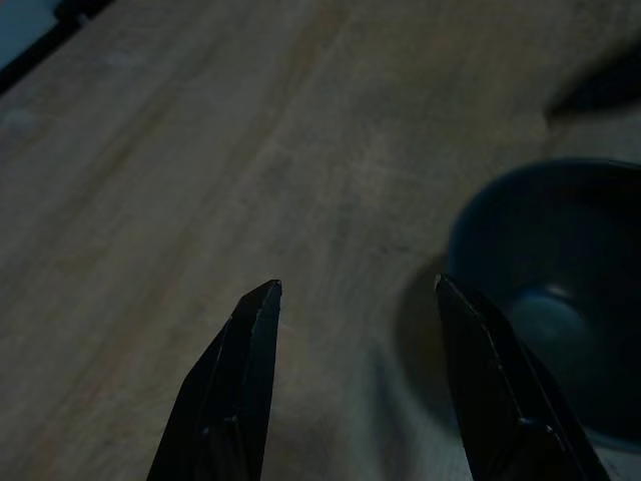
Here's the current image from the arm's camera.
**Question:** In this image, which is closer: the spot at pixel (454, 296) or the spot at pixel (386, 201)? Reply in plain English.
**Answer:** That would be the spot at pixel (454, 296).

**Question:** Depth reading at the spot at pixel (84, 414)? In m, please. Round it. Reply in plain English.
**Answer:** Depth: 0.19 metres.

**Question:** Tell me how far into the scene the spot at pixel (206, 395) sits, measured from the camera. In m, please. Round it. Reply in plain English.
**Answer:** Roughly 0.07 metres.

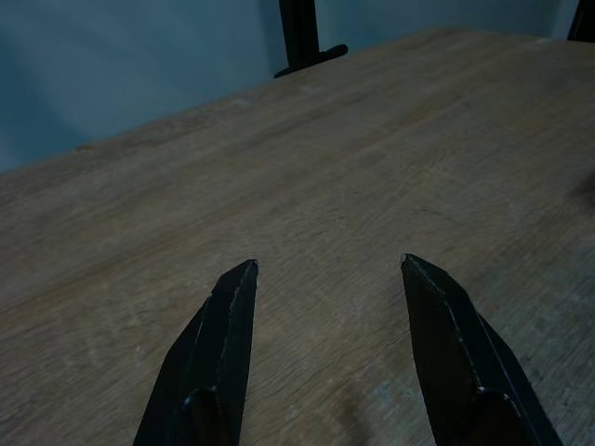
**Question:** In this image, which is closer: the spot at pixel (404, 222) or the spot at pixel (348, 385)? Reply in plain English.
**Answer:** That would be the spot at pixel (348, 385).

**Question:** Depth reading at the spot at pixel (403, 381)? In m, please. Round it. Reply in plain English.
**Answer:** Depth: 0.18 metres.

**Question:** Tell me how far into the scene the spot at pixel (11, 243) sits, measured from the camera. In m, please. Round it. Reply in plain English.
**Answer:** Roughly 0.30 metres.

